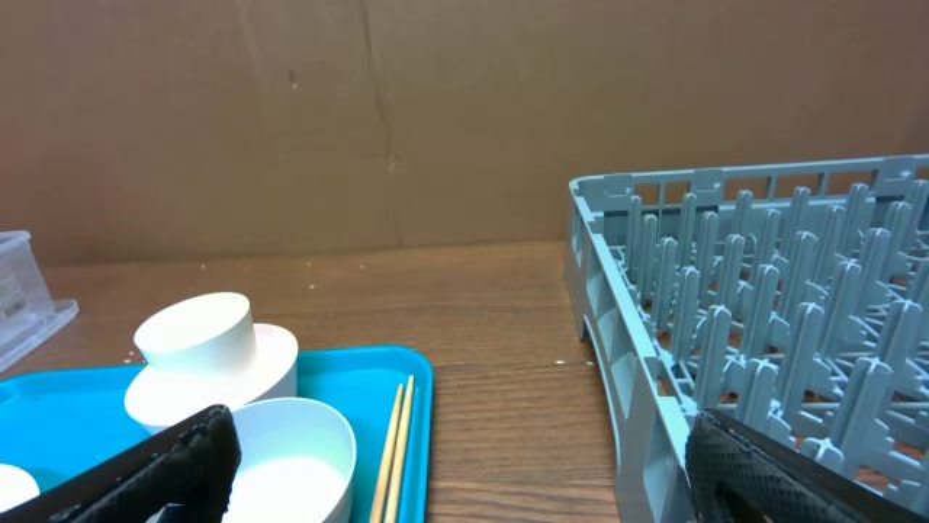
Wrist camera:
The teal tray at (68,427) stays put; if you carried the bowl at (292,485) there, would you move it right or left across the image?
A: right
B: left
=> B: left
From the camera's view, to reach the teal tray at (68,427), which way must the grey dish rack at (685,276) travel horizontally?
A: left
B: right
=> A: left
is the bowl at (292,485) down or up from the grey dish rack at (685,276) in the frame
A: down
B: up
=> A: down
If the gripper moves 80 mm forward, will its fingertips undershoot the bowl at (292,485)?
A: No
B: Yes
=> B: Yes
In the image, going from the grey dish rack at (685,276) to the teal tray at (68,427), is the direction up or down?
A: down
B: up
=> A: down
